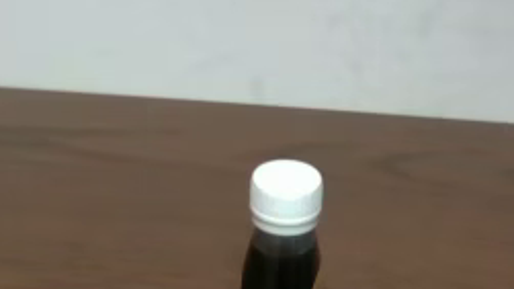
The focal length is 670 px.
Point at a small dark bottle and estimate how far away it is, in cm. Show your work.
Location: (281, 267)
Endpoints: (242, 279), (314, 283)
Span in the image = sqrt((314 - 242)**2 + (283 - 279)**2) = 72 px
True span ~ 3.1 cm
Distance = focal length * true span / span in the image = 670 * 3.1 / 72 = 28.8 cm
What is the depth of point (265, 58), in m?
0.600
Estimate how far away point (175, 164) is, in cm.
51.6
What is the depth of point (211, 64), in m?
0.605
